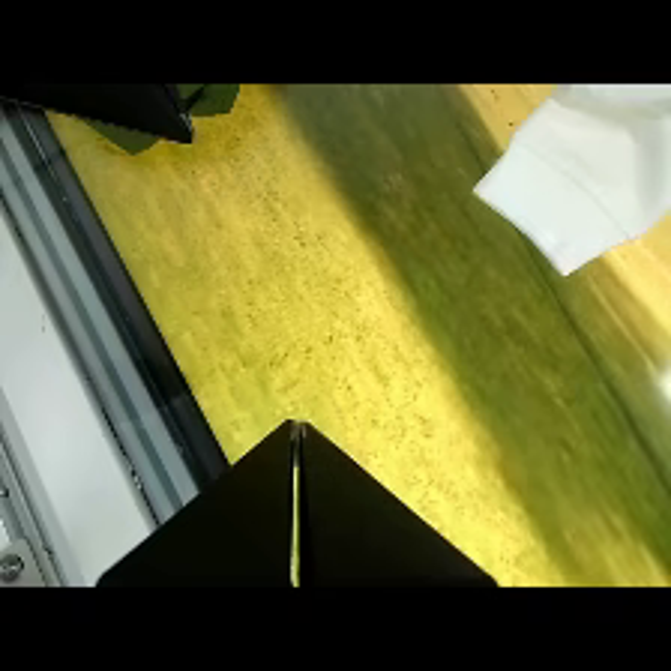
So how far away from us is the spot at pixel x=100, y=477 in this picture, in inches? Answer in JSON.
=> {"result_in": 21.1}
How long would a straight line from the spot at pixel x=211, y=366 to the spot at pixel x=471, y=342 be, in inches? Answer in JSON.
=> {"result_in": 7.7}
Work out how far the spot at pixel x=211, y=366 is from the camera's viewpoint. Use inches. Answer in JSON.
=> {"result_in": 20.8}
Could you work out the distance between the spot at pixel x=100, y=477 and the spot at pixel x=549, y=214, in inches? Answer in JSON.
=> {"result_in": 15.2}
